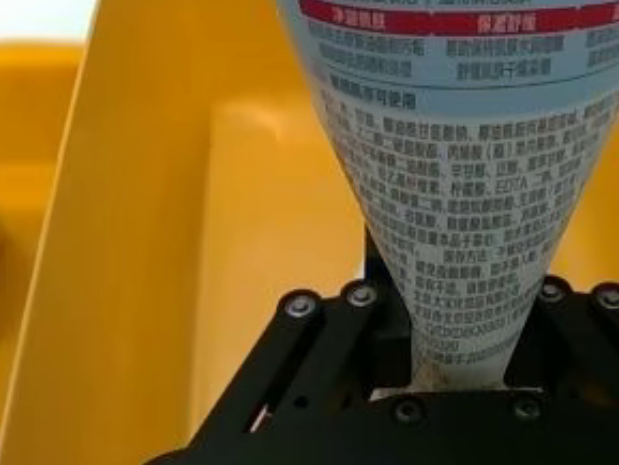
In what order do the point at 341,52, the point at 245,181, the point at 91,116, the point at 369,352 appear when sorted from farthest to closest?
1. the point at 245,181
2. the point at 91,116
3. the point at 369,352
4. the point at 341,52

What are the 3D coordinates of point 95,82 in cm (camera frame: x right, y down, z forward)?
(-7.3, -5.2, 29.7)

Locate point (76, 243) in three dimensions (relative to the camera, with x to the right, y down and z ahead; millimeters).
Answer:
(-70, 2, 269)

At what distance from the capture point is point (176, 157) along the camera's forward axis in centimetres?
39.1

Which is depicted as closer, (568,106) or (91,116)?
(568,106)

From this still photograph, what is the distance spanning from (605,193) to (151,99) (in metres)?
0.196

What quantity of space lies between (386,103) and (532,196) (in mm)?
26

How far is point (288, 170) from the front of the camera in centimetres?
41.1

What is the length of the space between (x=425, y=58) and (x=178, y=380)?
26.7cm

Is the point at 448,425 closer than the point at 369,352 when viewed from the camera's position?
Yes

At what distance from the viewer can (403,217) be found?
12.4 cm

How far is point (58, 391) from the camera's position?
0.807 ft

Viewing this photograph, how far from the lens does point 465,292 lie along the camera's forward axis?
13.3cm

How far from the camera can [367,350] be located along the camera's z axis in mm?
152

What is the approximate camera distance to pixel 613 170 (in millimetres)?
341

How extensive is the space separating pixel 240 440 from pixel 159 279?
0.741ft

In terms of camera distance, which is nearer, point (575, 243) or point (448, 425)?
point (448, 425)

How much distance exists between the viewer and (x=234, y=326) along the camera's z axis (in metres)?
0.366

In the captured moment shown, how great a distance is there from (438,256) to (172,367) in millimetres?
236

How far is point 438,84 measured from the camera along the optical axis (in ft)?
0.337

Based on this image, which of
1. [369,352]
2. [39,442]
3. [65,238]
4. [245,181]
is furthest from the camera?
[245,181]

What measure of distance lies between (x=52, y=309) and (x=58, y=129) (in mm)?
169

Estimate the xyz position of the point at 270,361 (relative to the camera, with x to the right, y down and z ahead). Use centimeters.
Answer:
(-0.6, 2.2, 15.0)
